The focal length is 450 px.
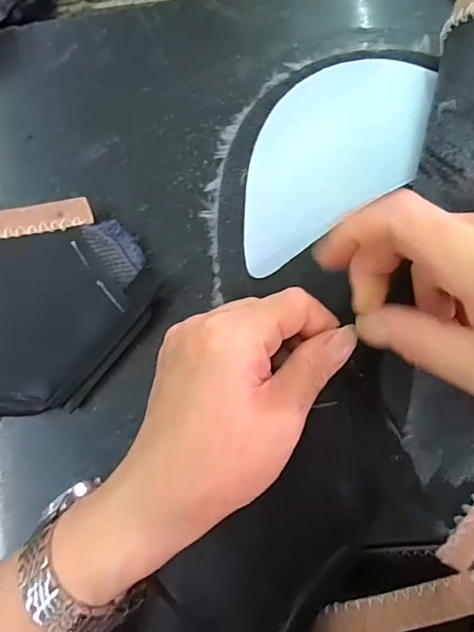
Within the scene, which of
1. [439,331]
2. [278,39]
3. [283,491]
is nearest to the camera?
[439,331]

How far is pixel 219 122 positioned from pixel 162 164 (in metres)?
0.040

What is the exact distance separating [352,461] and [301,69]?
20.2 centimetres

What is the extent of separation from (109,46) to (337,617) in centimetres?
33.1

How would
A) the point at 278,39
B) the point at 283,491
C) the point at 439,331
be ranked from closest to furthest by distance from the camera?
the point at 439,331 < the point at 283,491 < the point at 278,39

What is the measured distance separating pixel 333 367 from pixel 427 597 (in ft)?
0.393

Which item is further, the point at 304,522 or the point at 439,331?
the point at 304,522

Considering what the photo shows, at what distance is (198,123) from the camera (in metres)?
0.248

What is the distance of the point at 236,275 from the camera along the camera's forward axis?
23.0 cm

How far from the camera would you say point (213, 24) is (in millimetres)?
249

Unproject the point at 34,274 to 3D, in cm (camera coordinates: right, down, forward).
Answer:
(-10.6, -2.3, 24.9)

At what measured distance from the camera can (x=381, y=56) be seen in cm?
21.7

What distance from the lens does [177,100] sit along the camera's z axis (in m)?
0.250

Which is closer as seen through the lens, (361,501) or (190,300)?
(361,501)

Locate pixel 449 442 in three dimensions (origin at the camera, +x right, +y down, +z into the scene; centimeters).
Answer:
(9.3, 5.5, 19.3)

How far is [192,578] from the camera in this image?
23.6cm

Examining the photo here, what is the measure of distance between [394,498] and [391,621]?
0.179ft

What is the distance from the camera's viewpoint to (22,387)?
0.255 m

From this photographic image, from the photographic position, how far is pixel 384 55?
0.709 feet

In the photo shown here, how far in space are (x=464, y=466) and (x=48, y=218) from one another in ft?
0.777

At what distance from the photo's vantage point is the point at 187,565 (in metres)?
0.236

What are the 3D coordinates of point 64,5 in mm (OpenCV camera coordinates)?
(-116, -210, 299)
